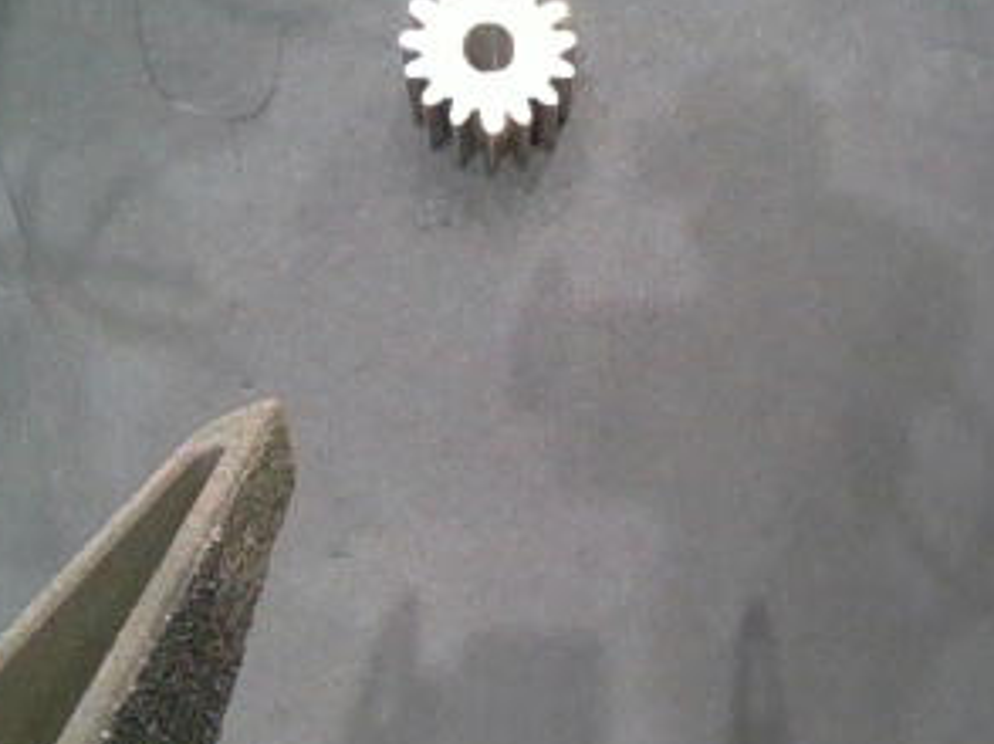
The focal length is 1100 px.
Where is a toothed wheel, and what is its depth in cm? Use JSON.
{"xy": [488, 42], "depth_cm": 32.0}
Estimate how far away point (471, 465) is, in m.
0.328
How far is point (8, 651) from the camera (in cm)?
8.8
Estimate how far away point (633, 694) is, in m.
0.325
